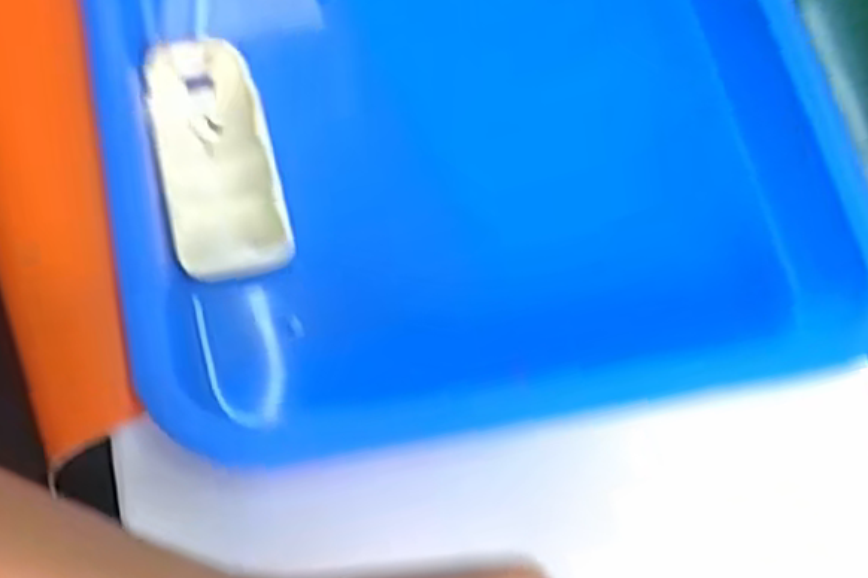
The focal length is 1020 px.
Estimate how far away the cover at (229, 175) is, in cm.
42.8
